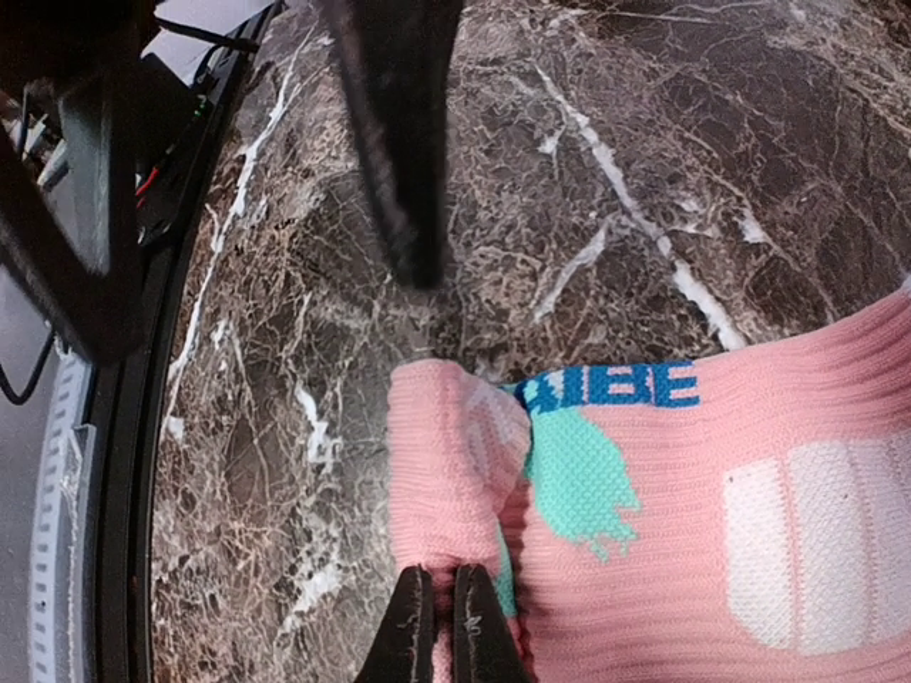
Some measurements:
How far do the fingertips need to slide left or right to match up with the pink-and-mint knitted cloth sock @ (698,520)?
right: 2.1 in
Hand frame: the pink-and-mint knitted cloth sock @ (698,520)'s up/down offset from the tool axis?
up: 0.6 in
